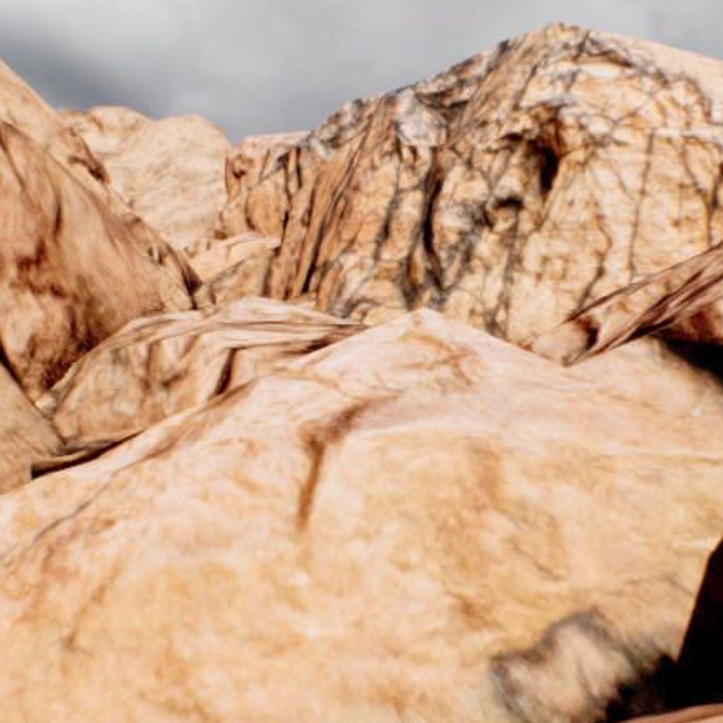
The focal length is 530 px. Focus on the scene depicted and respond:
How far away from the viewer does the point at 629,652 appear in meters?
3.30

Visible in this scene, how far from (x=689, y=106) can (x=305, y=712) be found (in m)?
17.4

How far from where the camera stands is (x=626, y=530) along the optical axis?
376cm

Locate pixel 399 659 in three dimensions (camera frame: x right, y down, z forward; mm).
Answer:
(267, 2034, 3503)

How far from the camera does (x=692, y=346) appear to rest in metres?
4.73

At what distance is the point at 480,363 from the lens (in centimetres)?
553

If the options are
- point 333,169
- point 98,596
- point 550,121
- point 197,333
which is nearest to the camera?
point 98,596

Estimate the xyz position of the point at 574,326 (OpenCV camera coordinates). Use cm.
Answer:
(346, -56, 822)

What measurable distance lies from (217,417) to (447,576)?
9.33 feet

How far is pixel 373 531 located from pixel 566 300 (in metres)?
12.5

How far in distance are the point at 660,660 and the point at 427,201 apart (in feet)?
51.4

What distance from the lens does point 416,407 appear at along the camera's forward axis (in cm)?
487

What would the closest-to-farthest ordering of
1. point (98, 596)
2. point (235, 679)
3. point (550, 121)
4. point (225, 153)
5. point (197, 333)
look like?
point (235, 679) < point (98, 596) < point (197, 333) < point (550, 121) < point (225, 153)

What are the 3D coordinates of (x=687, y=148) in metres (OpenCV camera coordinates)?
(8.89, -5.81, 13.73)

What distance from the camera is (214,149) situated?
51.8 meters

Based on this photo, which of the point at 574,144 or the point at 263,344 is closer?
the point at 263,344

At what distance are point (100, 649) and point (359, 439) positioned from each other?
2.35 m

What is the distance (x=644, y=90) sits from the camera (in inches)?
589

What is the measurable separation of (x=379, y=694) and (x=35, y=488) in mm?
3880

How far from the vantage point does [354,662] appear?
3540 millimetres

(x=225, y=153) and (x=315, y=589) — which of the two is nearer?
(x=315, y=589)

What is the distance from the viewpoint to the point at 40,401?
8848 mm
